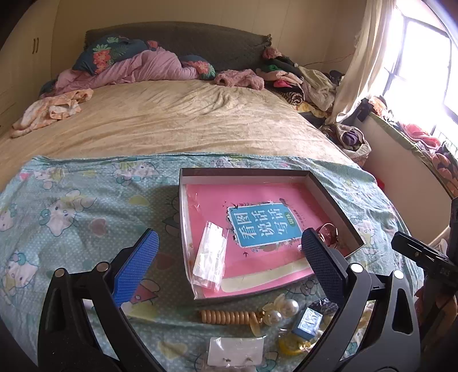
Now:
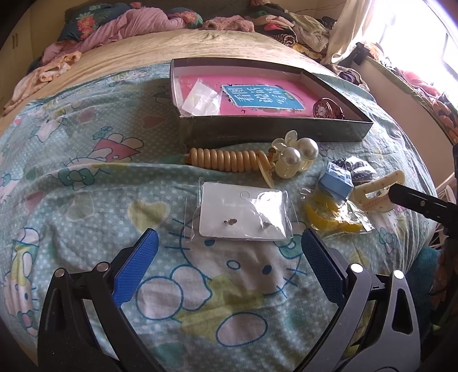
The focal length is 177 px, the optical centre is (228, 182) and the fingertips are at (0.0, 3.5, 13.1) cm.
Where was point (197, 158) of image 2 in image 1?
[206, 318]
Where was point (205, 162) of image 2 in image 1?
[211, 320]
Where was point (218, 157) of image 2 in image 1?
[221, 317]
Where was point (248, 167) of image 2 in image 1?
[242, 323]
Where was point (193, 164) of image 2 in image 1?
[203, 321]
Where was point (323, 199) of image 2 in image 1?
[293, 338]
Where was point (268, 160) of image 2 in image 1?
[257, 319]
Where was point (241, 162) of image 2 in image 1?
[238, 321]
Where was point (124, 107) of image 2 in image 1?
[135, 232]
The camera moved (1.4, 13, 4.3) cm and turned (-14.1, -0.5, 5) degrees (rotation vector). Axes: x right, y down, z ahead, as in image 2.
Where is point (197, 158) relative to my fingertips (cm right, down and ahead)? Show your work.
Match in image 1: (206, 318)
Lens distortion: too large to triangulate
Estimated depth ≈ 13.9 cm
Right of the camera = (x - centre x) * depth / focal length = (197 - 228) * 13.9 / 177 = -2.4 cm
Down from the camera = (y - centre y) * depth / focal length = (158 - 182) * 13.9 / 177 = -1.9 cm
Offset = (right, down, depth) - fingertips = (-2.4, -1.9, 13.9) - (0.0, 3.5, 13.1) = (-2.4, -5.4, 0.8) cm
Would closing now pinch that exact spot? no
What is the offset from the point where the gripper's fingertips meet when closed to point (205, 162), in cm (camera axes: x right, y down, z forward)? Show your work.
Match in image 1: (211, 320)
Lens distortion: too large to triangulate
Estimated depth ≈ 14.0 cm
Right of the camera = (x - centre x) * depth / focal length = (205 - 228) * 14.0 / 177 = -1.8 cm
Down from the camera = (y - centre y) * depth / focal length = (162 - 182) * 14.0 / 177 = -1.6 cm
Offset = (right, down, depth) - fingertips = (-1.8, -1.6, 14.0) - (0.0, 3.5, 13.1) = (-1.8, -5.1, 0.9) cm
Would closing now pinch that exact spot? no
